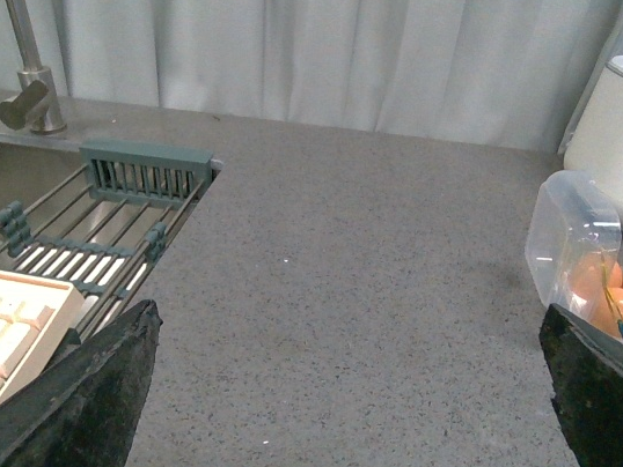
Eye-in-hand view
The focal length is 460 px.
Would you say the spot at pixel 368,371 is behind the sink rack near 108,227, depth-wise, from the camera's view? Answer yes or no.
=> no
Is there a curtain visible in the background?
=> Yes, there is.
Which is closer to the camera if you compare the spot at pixel 405,392 and the spot at pixel 330,317?
=> the spot at pixel 405,392
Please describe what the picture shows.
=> The picture shows a grey speckled countertop between two dark gripper fingers, with a rack over a sink on the left, a clear plastic container holding orange items on the right, and a pale curtain behind.
Distance to the spot at pixel 485,156 exceeds distance to the spot at pixel 470,346 by how much (inches)?
=> about 12.5 inches
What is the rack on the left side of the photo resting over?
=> The sink.
What's the z-distance of the spot at pixel 23,303 from the camera (inches)?
=> about 12.9 inches
